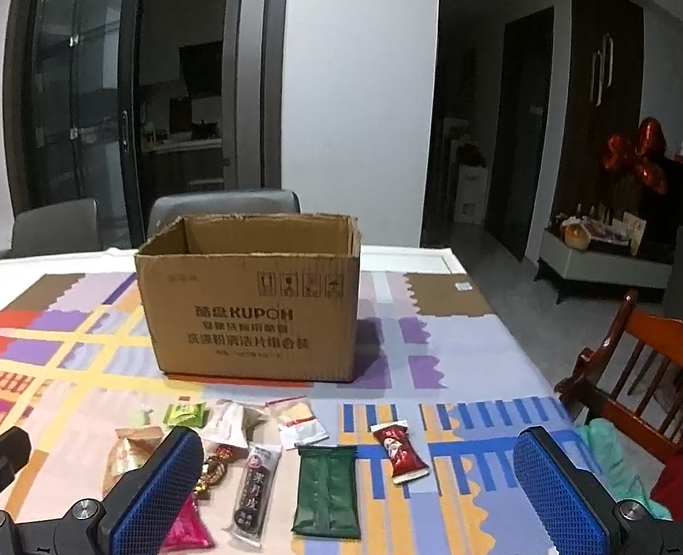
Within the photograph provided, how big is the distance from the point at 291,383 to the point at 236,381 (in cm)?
6.4

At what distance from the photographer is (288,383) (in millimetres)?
408

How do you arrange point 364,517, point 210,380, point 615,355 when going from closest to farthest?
point 364,517
point 210,380
point 615,355

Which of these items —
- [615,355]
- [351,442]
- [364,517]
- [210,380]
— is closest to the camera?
[364,517]

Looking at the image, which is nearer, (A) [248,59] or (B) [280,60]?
(B) [280,60]

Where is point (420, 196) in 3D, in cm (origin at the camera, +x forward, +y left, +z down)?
(154.1, -33.0, -34.6)

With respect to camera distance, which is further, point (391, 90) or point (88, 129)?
point (88, 129)

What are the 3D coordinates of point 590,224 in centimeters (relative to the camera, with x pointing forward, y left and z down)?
(205.6, -160.2, -38.8)

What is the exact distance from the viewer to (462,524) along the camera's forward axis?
0.246 m

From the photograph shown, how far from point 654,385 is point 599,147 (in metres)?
2.298

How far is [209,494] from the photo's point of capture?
0.269m

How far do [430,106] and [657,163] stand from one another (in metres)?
1.972

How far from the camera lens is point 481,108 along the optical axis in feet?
11.157

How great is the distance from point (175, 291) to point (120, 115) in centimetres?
158.4

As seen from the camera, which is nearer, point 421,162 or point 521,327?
point 421,162

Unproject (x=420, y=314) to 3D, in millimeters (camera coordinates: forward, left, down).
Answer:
(556, -119, 55)

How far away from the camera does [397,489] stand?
0.925ft

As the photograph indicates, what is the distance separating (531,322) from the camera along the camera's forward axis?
76.84 inches

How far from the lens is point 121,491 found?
68 millimetres

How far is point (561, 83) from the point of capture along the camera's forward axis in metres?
2.013

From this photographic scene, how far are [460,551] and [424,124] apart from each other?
1472 mm

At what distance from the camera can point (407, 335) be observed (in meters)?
0.503

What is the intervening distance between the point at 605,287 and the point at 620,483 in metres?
2.356
